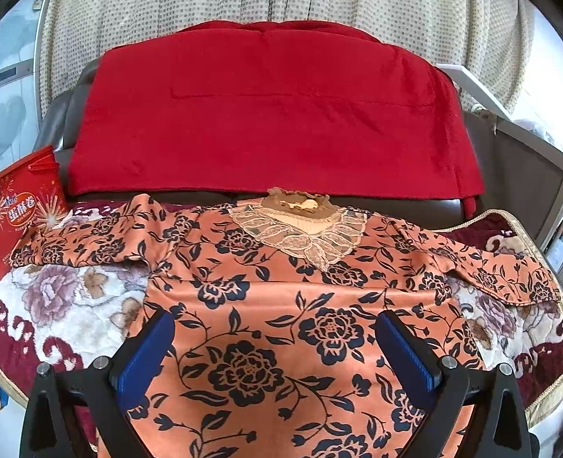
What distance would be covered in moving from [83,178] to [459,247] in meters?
0.986

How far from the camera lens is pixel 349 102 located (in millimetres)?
525

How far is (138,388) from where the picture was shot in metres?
0.059

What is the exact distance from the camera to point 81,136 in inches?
19.16

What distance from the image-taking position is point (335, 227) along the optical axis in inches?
17.05

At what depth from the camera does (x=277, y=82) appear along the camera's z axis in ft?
1.707

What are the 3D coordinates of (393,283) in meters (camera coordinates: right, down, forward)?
(0.169, 0.080, 0.322)

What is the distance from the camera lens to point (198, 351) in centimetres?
22.4

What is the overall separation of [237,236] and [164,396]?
0.883 feet

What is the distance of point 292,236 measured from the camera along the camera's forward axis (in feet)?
1.236

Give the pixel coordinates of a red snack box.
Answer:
(12,210)

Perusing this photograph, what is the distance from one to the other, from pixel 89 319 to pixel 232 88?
57.2 cm

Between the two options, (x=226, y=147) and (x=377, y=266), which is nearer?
(x=377, y=266)

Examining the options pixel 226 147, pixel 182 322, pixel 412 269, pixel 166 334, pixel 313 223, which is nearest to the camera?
pixel 166 334

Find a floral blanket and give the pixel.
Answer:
(62, 302)

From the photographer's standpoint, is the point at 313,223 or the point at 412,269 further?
the point at 313,223

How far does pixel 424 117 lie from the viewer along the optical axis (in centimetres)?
52.7

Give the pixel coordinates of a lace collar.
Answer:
[318,247]

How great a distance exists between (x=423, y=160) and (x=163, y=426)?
0.727 meters

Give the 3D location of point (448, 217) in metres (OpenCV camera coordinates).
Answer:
(0.457, -0.038, 0.534)

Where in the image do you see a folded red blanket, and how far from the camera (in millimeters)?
(270, 110), 521 millimeters
